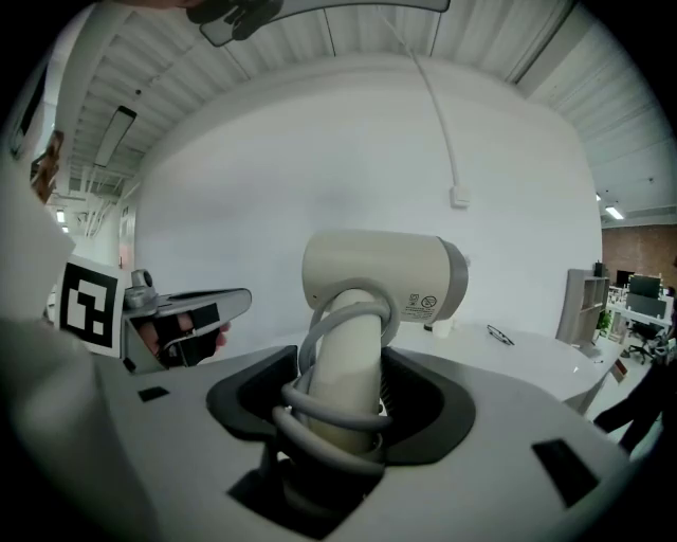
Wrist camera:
The distance between the camera and point x=382, y=272 comes out to 10.8 cm.
As far as I can tell, point x=419, y=151 is 61.1 cm from the camera.
The straight-line distance between point x=381, y=177 and point x=382, y=272 is 70.8 cm.
The photo places point x=297, y=184 at a depth of 71.6 cm.
